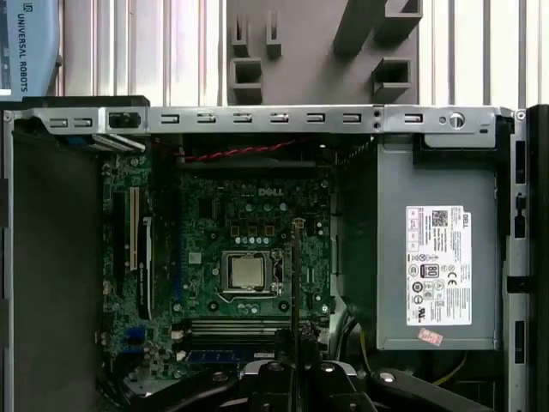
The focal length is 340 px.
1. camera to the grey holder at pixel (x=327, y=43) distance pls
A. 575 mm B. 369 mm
B
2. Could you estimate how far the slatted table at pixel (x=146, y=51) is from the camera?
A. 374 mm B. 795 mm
A
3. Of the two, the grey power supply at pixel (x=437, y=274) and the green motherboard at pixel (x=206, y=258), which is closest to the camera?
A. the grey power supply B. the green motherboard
A
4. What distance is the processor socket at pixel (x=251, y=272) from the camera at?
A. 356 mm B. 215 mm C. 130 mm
A
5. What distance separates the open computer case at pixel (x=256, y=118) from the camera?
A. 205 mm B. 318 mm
A
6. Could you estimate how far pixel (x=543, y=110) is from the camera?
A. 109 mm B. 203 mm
B
